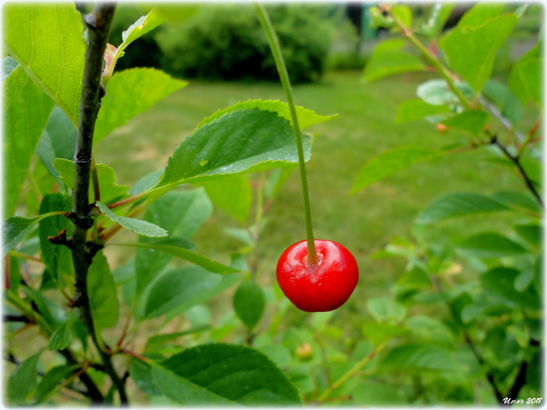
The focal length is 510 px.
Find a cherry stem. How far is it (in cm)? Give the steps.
Pixel: (294, 115)
Edges: (263, 5), (315, 261)
Size in pixels = √((315 − 263)² + (261 − 5)²) = 261 px
Physical size ≈ 5.3 cm
Distance = focal length × physical size ÷ size in pixels = 510 × 5.3 ÷ 261 = 10.4 cm
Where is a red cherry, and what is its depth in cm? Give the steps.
Pixel: (317, 276)
Edges: (276, 275), (358, 276)
Size in pixels = √((358 − 276)² + (276 − 275)²) = 82 px
Physical size ≈ 2.1 cm
Distance = focal length × physical size ÷ size in pixels = 510 × 2.1 ÷ 82 = 13.1 cm
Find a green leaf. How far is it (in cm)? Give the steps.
Pixel: (233, 147)
Edges: (167, 165), (308, 139)
Size in pixels = √((308 − 167)² + (165 − 139)²) = 143 px
Physical size ≈ 3.8 cm
Distance = focal length × physical size ÷ size in pixels = 510 × 3.8 ÷ 143 = 13.6 cm
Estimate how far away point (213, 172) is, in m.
0.133
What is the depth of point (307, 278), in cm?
12.9
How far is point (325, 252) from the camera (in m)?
0.133
